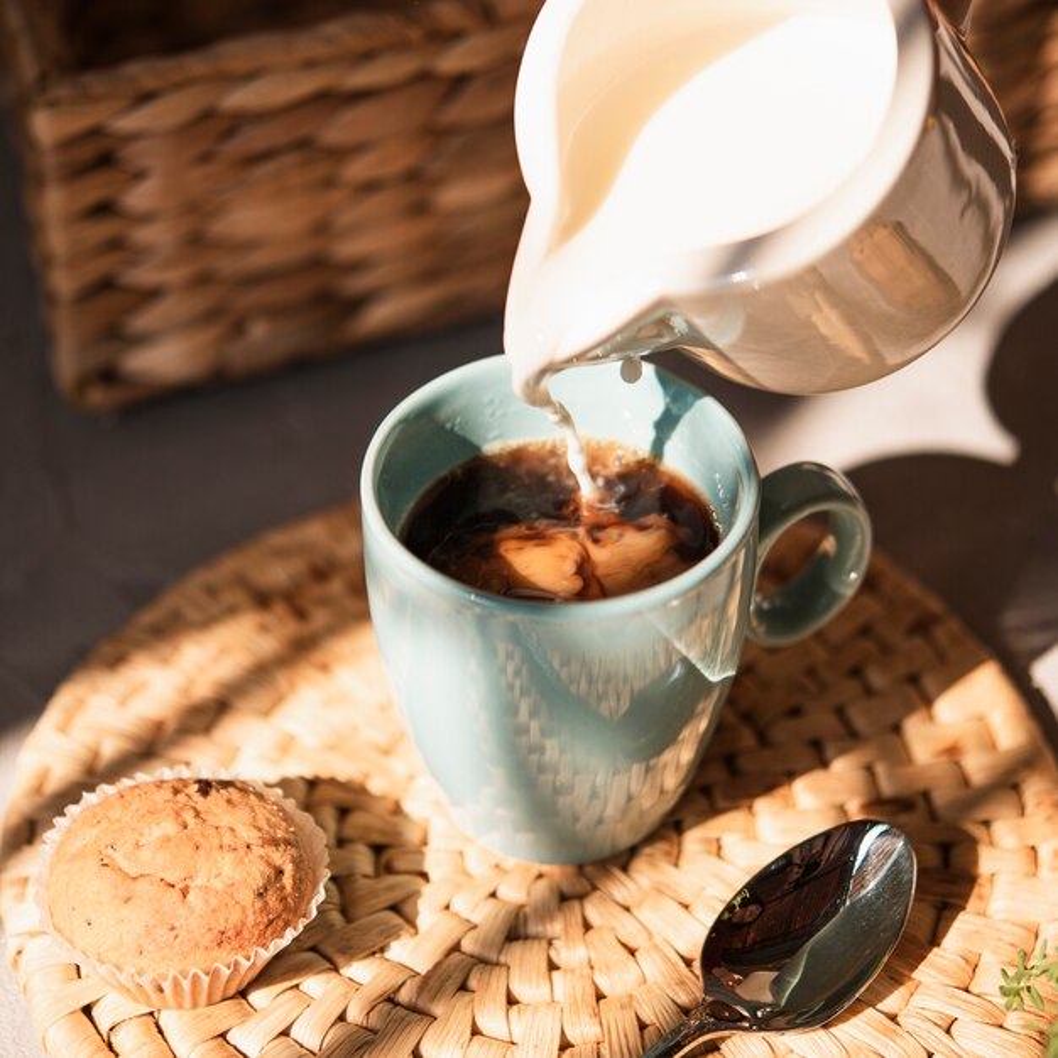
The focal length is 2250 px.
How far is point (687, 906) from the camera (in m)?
0.529
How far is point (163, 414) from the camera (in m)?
0.720
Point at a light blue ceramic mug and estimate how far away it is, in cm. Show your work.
Location: (585, 666)
Opposite edges: (453, 808), (727, 413)
Size in pixels = √((727 − 453)² + (808 − 413)²) = 481 px
Physical size ≈ 10.9 cm
Depth = focal length × physical size / size in pixels = 2250 × 10.9 / 481 = 51.0 cm
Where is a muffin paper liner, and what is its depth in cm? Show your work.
Location: (196, 977)
Opposite edges: (51, 937), (328, 872)
Size in pixels = √((328 − 51)² + (937 − 872)²) = 285 px
Physical size ≈ 6.2 cm
Depth = focal length × physical size / size in pixels = 2250 × 6.2 / 285 = 48.9 cm
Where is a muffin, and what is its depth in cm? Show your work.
Location: (183, 883)
Opposite edges: (44, 903), (325, 866)
Size in pixels = √((325 − 44)² + (903 − 866)²) = 283 px
Physical size ≈ 6.3 cm
Depth = focal length × physical size / size in pixels = 2250 × 6.3 / 283 = 50.1 cm
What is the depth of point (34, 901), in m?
0.521
